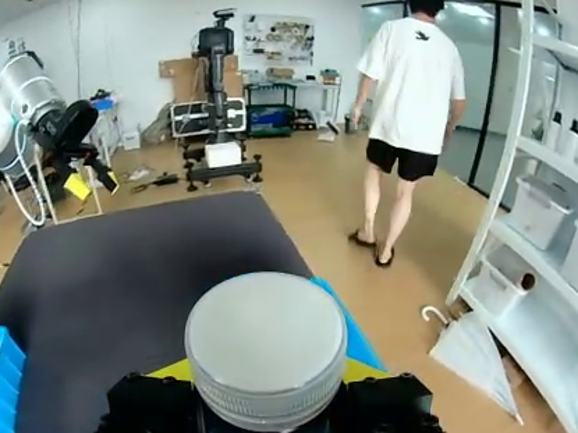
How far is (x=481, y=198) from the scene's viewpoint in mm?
2759

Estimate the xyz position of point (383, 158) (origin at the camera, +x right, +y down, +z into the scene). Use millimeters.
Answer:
(506, -322, 1513)

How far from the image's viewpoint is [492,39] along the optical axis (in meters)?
2.234

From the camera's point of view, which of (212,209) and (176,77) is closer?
(212,209)

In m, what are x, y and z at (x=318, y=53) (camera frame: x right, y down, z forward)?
(0.469, -2.621, 4.185)

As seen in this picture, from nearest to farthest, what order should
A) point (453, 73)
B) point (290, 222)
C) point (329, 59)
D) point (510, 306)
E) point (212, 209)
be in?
1. point (212, 209)
2. point (510, 306)
3. point (453, 73)
4. point (290, 222)
5. point (329, 59)

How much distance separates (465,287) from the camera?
1.312 meters

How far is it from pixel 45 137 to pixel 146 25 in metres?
3.942

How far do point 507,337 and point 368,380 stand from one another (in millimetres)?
1442

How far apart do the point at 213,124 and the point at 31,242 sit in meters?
2.096

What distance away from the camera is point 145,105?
3552 mm

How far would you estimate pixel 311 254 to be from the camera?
6.009 feet

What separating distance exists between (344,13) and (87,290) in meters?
5.132

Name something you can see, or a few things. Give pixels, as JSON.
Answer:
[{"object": "grey cap", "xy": [265, 348]}]

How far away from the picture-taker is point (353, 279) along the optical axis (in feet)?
5.392

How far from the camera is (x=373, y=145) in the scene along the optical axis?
152.3 cm

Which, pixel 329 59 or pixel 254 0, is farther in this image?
pixel 329 59

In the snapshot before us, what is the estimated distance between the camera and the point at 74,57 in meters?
2.781
